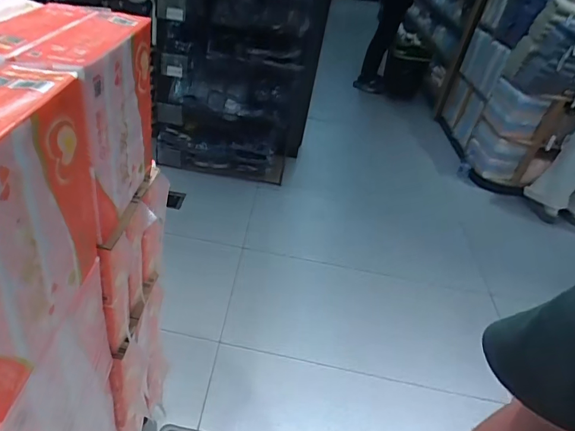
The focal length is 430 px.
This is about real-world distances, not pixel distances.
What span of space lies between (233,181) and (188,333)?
1.264 m

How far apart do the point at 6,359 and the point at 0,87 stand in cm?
28.0

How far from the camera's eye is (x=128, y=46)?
60.8 centimetres

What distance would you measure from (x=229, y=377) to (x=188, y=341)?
230 mm

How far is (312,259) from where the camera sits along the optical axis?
233.7 cm

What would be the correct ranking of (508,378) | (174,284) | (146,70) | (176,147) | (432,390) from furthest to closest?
(176,147), (174,284), (432,390), (146,70), (508,378)

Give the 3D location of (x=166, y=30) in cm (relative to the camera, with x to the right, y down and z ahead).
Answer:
(-61.2, -92.9, 210.2)

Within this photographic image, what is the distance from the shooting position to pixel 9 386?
1.367ft

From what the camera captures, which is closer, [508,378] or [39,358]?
[508,378]

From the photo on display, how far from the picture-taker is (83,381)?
64.3 centimetres

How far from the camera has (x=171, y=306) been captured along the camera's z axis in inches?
72.21

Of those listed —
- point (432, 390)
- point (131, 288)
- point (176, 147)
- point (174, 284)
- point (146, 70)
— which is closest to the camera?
point (146, 70)

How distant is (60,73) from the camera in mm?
454

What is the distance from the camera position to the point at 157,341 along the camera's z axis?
44.23 inches

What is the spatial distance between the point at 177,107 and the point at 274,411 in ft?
5.646

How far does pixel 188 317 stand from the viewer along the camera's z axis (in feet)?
5.962

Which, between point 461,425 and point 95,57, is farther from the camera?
point 461,425

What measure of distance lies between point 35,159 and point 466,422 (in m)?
1.737

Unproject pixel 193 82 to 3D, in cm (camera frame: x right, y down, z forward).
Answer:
(-53.3, -74.0, 235.5)

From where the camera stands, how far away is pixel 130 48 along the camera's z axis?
0.626 metres

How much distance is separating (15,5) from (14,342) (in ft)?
1.773

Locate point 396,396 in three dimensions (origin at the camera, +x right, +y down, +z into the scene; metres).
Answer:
(0.396, 0.682, 1.704)

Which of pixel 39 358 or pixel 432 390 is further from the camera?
pixel 432 390
